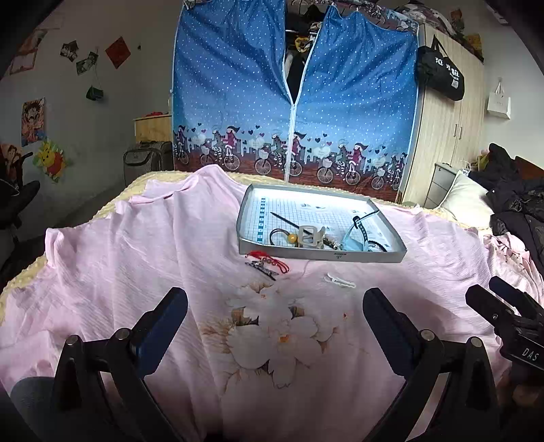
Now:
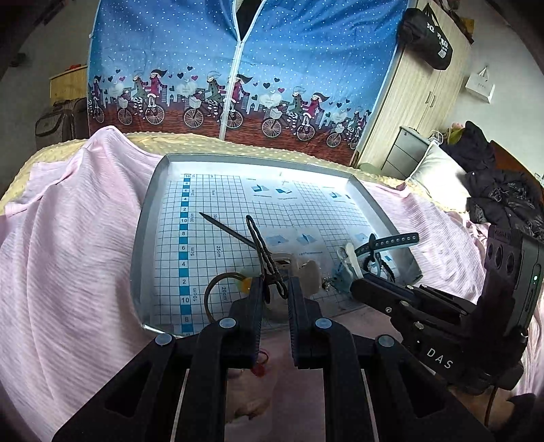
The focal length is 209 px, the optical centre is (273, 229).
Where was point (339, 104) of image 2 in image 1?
[377, 151]
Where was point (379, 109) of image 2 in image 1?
[413, 150]
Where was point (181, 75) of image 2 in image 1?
[251, 132]
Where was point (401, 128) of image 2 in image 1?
[436, 164]
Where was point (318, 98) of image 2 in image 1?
[359, 147]
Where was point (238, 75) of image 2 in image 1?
[295, 132]
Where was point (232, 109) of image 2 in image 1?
[293, 160]
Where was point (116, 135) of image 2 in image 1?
[219, 171]
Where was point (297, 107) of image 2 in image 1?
[343, 156]
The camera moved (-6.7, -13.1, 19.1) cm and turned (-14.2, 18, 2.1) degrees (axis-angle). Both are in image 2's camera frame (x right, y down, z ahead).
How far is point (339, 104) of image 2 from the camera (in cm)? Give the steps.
Match in image 1: (377, 151)
Lens distortion: too large to triangulate
Depth by eye: about 84.8 cm
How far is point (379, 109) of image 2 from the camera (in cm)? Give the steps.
Match in image 1: (413, 150)
Lens distortion: too large to triangulate
Depth by eye: about 95.4 cm
